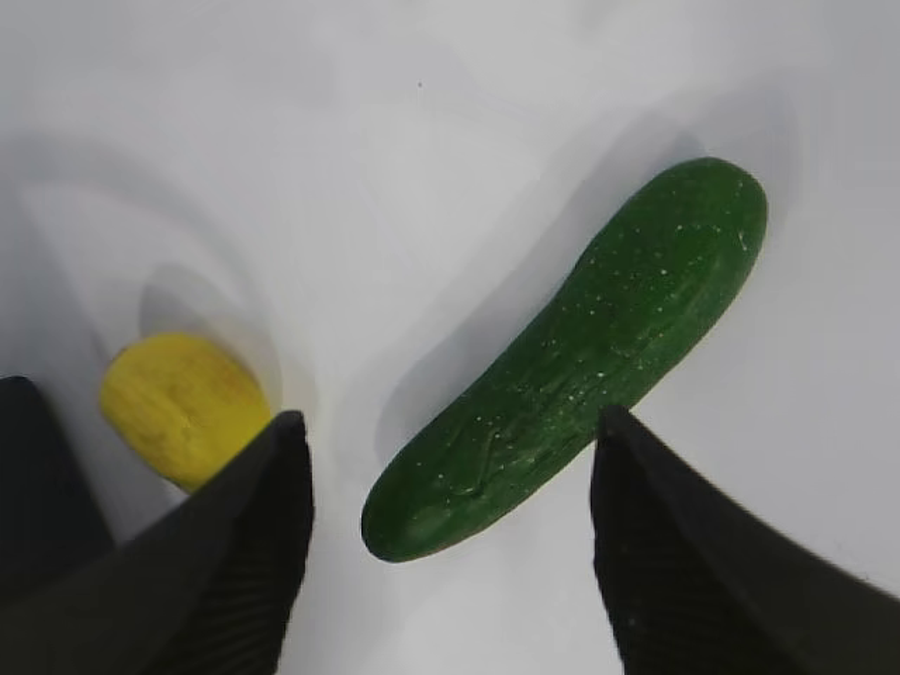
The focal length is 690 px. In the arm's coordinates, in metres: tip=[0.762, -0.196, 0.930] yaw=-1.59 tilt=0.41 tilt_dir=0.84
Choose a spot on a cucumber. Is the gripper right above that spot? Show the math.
Cucumber: at (591, 353)
Where the gripper would land: (544, 341)
Error right in the picture ≈ 0.015 m
Error up in the picture ≈ -0.003 m
Picture right, in the arm's axes = (cos(yaw), sin(yaw)) = (cos(-1.59), sin(-1.59)) = (-0.019, -1.000)
Picture up, in the arm's axes = (-sin(yaw), cos(yaw)) = (1.000, -0.019)
Move = error right * picture right + error up * picture up = 0.015 * (-0.019, -1.000) + (-0.003) * (1.000, -0.019) = (-0.003, -0.015) m
New position = tip + move = (0.762, -0.196) + (-0.003, -0.015) = (0.759, -0.211) m
Length of the move = sqrt((-0.003)^2 + (-0.015)^2) = 0.015 m
Lined up (within 0.02 m)? 0.015 < 0.02, so yes
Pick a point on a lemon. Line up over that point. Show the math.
Lemon: at (184, 408)
Where the gripper would land: (544, 341)
Error right in the picture ≈ -0.135 m
Error up in the picture ≈ -0.034 m
Picture right, in the arm's axes = (cos(yaw), sin(yaw)) = (cos(-1.59), sin(-1.59)) = (-0.019, -1.000)
Picture up, in the arm's axes = (-sin(yaw), cos(yaw)) = (1.000, -0.019)
Move = error right * picture right + error up * picture up = -0.135 * (-0.019, -1.000) + (-0.034) * (1.000, -0.019) = (-0.031, 0.136) m
New position = tip + move = (0.762, -0.196) + (-0.031, 0.136) = (0.731, -0.060) m
Length of the move = sqrt((-0.031)^2 + 0.136^2) = 0.139 m
Lined up before moving (within 0.02 m)? 0.139 >= 0.02, so no
